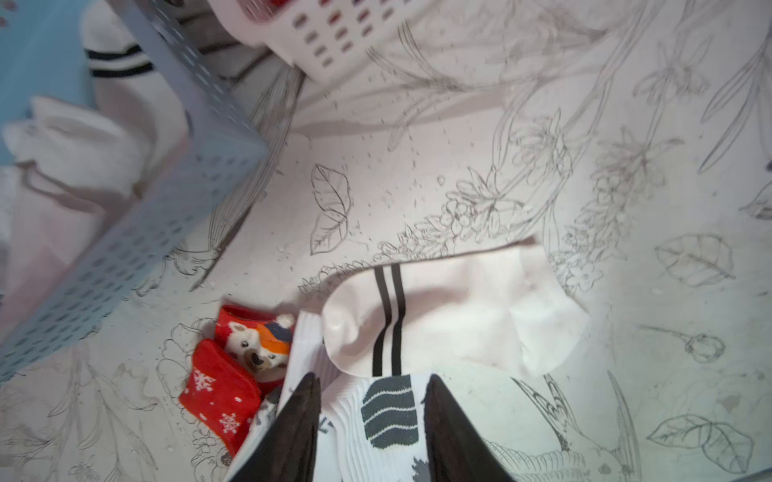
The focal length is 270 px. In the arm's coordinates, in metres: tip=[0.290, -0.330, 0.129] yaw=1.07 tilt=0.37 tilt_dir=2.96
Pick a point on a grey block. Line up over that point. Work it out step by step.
Grey block: at (389, 417)
Where the gripper would land: (391, 286)
Error right in the picture ≈ 0.000 m
Error up in the picture ≈ -0.087 m
Picture right, in the arm's axes = (cos(yaw), sin(yaw)) = (cos(1.07), sin(1.07)) = (0.480, 0.877)
Picture up, in the arm's axes = (-sin(yaw), cos(yaw)) = (-0.877, 0.480)
Move = error right × picture right + error up × picture up = 0.000 × (0.480, 0.877) + (-0.087) × (-0.877, 0.480) = (0.076, -0.042) m
Goal = tip + move = (0.290, -0.330) + (0.076, -0.042) = (0.366, -0.372) m
Length of the move = √(0.076² + (-0.042)²) = 0.087 m
Already lined up (within 0.02 m)? 0.087 ≥ 0.02, so no
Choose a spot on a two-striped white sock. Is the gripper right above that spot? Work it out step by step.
Two-striped white sock: at (459, 317)
Where the gripper would land: (391, 286)
Error right in the picture ≈ 0.052 m
Error up in the picture ≈ -0.022 m
Picture right, in the arm's axes = (cos(yaw), sin(yaw)) = (cos(1.07), sin(1.07)) = (0.480, 0.877)
Picture up, in the arm's axes = (-sin(yaw), cos(yaw)) = (-0.877, 0.480)
Move = error right × picture right + error up × picture up = 0.052 × (0.480, 0.877) + (-0.022) × (-0.877, 0.480) = (0.044, 0.035) m
Goal = tip + move = (0.290, -0.330) + (0.044, 0.035) = (0.334, -0.295) m
Length of the move = √(0.044² + 0.035²) = 0.056 m
Lined up (within 0.02 m)? 0.056 ≥ 0.02, so no
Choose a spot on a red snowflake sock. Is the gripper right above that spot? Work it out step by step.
Red snowflake sock: at (220, 396)
Where the gripper would land: (391, 286)
Error right in the picture ≈ -0.137 m
Error up in the picture ≈ -0.084 m
Picture right, in the arm's axes = (cos(yaw), sin(yaw)) = (cos(1.07), sin(1.07)) = (0.480, 0.877)
Picture up, in the arm's axes = (-sin(yaw), cos(yaw)) = (-0.877, 0.480)
Move = error right × picture right + error up × picture up = -0.137 × (0.480, 0.877) + (-0.084) × (-0.877, 0.480) = (0.008, -0.160) m
Goal = tip + move = (0.290, -0.330) + (0.008, -0.160) = (0.298, -0.490) m
Length of the move = √(0.008² + (-0.160)²) = 0.160 m
Lined up (within 0.02 m)? 0.160 ≥ 0.02, so no
